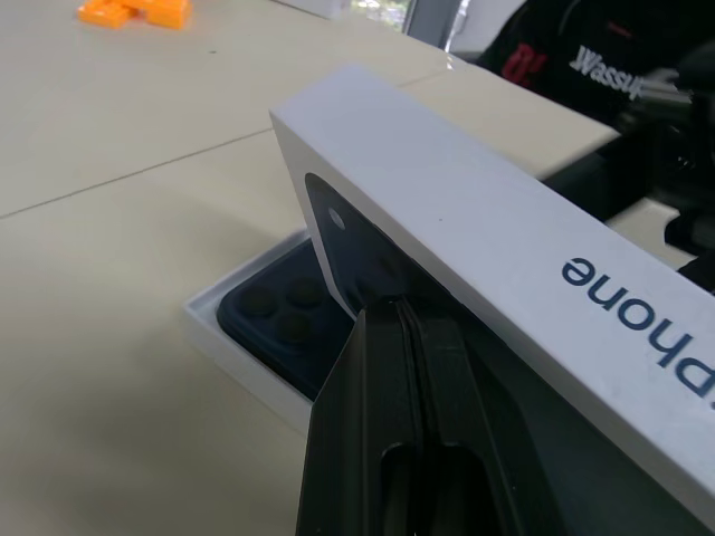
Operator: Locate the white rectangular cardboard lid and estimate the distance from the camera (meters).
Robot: (469, 247), 0.08 m
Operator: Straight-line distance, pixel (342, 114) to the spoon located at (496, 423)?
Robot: spoon not found
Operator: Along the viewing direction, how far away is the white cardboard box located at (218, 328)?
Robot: 0.16 m
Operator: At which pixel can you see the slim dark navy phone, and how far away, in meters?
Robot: (274, 318), 0.16 m
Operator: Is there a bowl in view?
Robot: no
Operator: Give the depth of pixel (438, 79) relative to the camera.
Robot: 0.48 m
